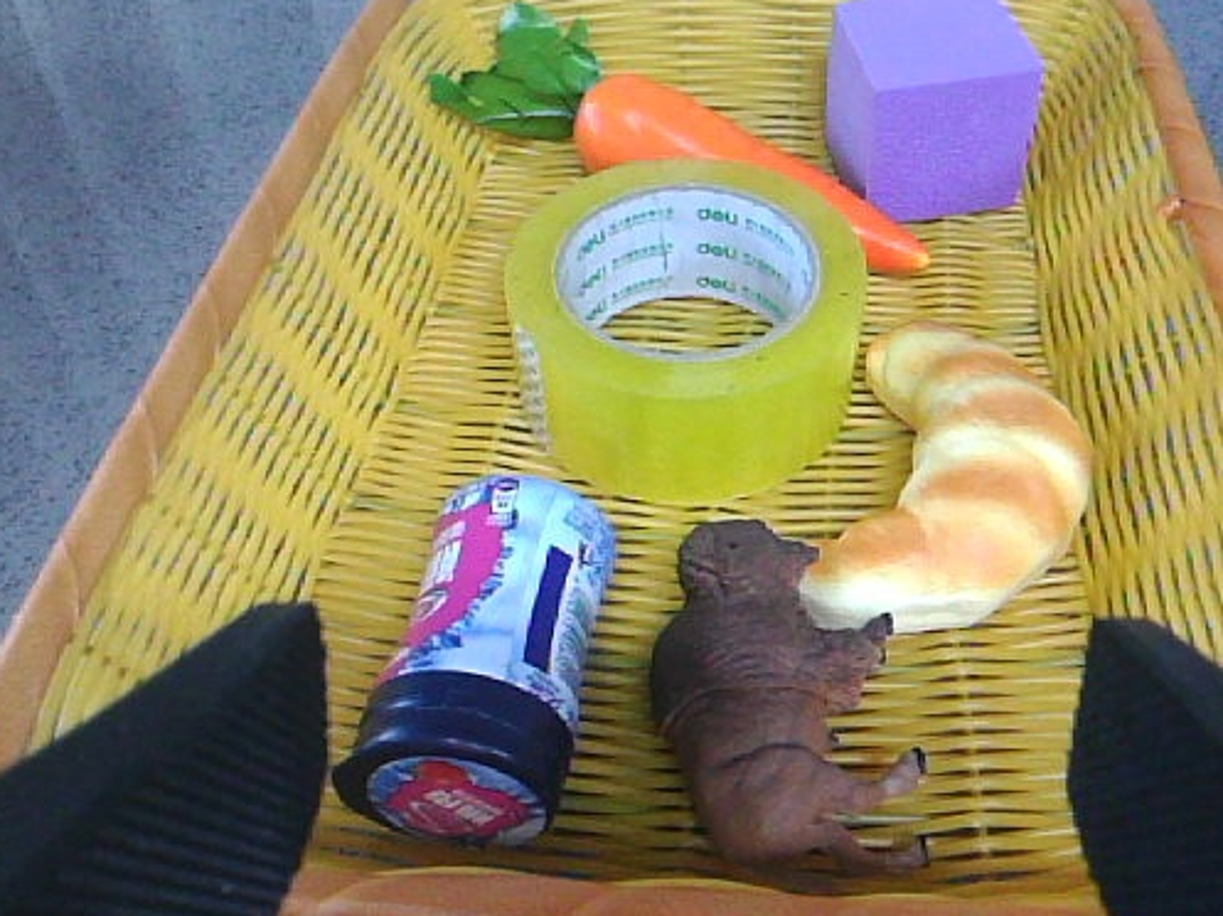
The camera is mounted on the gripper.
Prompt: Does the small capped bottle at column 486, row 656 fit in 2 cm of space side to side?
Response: No.

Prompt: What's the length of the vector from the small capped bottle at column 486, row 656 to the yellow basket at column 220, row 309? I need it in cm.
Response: Roughly 12.7 cm.

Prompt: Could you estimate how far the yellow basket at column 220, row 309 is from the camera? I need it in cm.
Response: Roughly 32.3 cm.

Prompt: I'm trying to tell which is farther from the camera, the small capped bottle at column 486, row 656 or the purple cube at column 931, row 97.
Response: The purple cube.

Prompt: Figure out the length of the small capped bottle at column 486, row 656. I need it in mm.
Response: Roughly 87 mm.

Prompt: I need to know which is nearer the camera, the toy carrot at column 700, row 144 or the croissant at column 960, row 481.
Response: The croissant.

